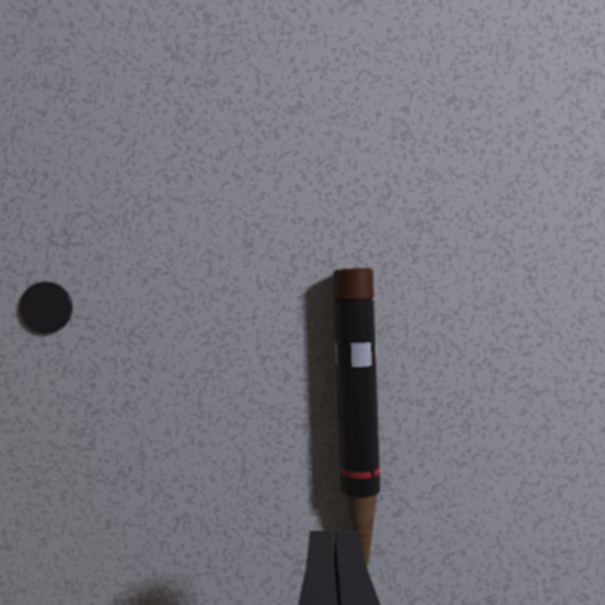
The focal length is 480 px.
Distance and direction, both horizontal and vertical, from the gripper's aim to the marker, in millimetres? No need to be exact.
Slide 12 mm right and 14 mm up.
Move the jaws to point at the coin: how far each way, in millimetres? No need to be exact.
Go 111 mm left and 39 mm up.
How far forward of the tool tip is the marker, along the tool axis, in millimetres? No need to be exact.
Approximately 51 mm.
Which way should you move, and how far in each direction, so you point directly at pixel <10, 353>, in millimetres? No need to be exact.
It needs 127 mm left and 20 mm up.
To center pixel <517, 586> on the gripper's axis, what sideways and vertical motion is required, in millimetres? No need to be exact.
79 mm right and 64 mm down, roughly.
